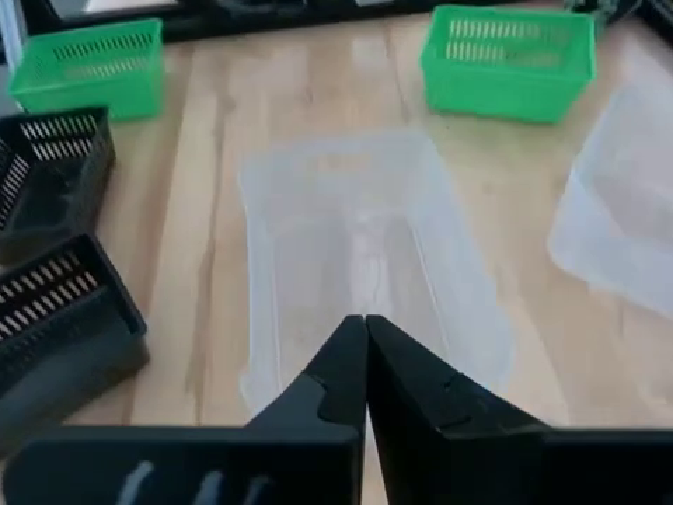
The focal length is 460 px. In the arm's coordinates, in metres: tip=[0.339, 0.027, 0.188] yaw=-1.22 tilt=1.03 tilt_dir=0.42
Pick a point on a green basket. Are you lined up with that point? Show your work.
Green basket: pixel (505, 70)
Where the gripper would land if lowered straight down: (372, 492)
Gap right in the picture ≈ 0.140 m
Gap up in the picture ≈ 0.319 m
Picture right, in the arm's axes = (cos(yaw), sin(yaw)) = (cos(-1.22), sin(-1.22)) = (0.344, -0.939)
Picture up, in the arm's axes = (-sin(yaw), cos(yaw)) = (0.939, 0.344)
Move = gap right × picture right + gap up × picture up = 0.140 × (0.344, -0.939) + 0.319 × (0.939, 0.344) = (0.348, -0.022) m
Target = tip + move = (0.339, 0.027) + (0.348, -0.022) = (0.687, 0.005) m
Length of the move = √(0.348² + (-0.022)²) = 0.349 m
Lined up (within 0.02 m)? 0.349 ≥ 0.02, so no
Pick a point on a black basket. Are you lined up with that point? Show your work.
Black basket: pixel (25, 201)
Where the gripper would land if lowered straight down: (372, 492)
Gap right in the picture ≈ -0.304 m
Gap up in the picture ≈ 0.245 m
Picture right, in the arm's axes = (cos(yaw), sin(yaw)) = (cos(-1.22), sin(-1.22)) = (0.344, -0.939)
Picture up, in the arm's axes = (-sin(yaw), cos(yaw)) = (0.939, 0.344)
Move = gap right × picture right + gap up × picture up = -0.304 × (0.344, -0.939) + 0.245 × (0.939, 0.344) = (0.125, 0.370) m
Target = tip + move = (0.339, 0.027) + (0.125, 0.370) = (0.464, 0.397) m
Length of the move = √(0.125² + 0.370²) = 0.391 m
Lined up (within 0.02 m)? 0.391 ≥ 0.02, so no
